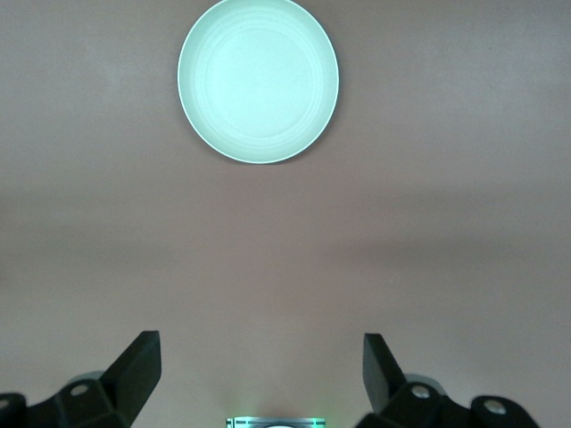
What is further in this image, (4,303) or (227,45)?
(4,303)

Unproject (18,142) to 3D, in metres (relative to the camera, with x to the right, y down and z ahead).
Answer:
(-0.419, -0.114, 0.532)

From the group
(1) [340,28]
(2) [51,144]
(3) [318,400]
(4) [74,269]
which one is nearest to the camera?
(1) [340,28]

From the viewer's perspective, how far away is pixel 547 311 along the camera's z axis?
1.943 feet

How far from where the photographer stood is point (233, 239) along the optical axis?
1.869 feet

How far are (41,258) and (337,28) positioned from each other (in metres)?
0.60

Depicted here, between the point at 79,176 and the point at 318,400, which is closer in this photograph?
the point at 79,176

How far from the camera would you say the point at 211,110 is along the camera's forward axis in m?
0.51

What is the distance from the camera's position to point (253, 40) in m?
0.49

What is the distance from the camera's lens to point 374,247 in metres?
0.57

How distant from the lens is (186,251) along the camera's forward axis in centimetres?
57.6

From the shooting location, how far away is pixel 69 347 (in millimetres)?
627

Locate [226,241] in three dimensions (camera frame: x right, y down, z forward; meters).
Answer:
(-0.102, 0.043, 0.570)

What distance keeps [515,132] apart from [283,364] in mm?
543

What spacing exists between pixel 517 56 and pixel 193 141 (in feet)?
1.61

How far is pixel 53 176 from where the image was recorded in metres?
0.55

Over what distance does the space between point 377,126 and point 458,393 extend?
0.51 meters
